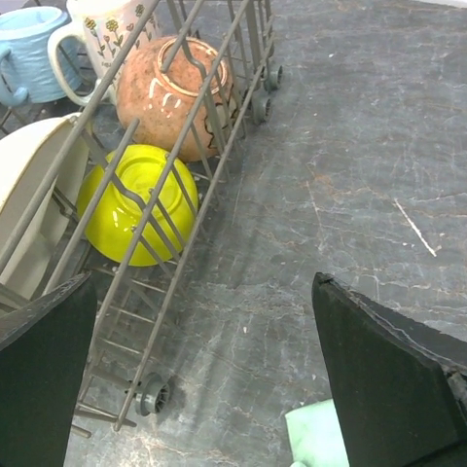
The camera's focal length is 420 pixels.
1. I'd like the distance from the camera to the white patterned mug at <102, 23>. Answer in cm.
41.2
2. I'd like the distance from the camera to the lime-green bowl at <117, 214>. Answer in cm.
35.0
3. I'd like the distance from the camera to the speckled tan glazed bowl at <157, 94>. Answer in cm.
37.8
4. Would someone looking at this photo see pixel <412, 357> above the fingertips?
no
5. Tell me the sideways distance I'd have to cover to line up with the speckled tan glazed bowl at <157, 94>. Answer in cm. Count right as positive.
-4.4
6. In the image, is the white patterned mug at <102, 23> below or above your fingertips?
above
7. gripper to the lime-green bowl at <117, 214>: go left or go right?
left
